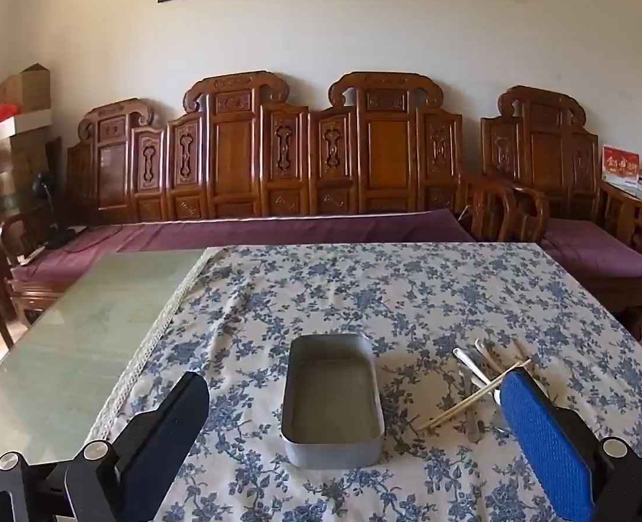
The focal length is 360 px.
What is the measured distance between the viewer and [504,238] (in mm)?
1067

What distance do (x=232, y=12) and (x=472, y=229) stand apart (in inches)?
59.26

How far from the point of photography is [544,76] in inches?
54.82

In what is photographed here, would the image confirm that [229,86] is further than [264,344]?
Yes

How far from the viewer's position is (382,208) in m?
1.608

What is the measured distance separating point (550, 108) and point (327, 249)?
140.7 cm

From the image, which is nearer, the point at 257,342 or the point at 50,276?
the point at 257,342

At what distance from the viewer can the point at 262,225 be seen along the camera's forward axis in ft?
4.986

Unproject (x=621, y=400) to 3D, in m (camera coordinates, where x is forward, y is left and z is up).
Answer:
(0.399, -0.481, -0.225)

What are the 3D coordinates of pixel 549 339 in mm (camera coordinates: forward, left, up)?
(571, -429, -147)

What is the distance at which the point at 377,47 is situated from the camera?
144.6cm

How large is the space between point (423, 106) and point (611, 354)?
132.7 centimetres

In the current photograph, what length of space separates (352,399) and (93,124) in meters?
1.970

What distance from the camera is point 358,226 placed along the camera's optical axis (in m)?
1.446

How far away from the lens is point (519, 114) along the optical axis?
145.9 cm

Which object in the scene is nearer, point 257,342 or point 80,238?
point 257,342

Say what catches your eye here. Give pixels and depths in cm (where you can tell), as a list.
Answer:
- blue-flowered tablecloth (414,295): 74.8 cm
- empty grey metal tin (333,399): 49.4 cm
- glass-topped table (80,342)

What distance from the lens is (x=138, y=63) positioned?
4.955 ft
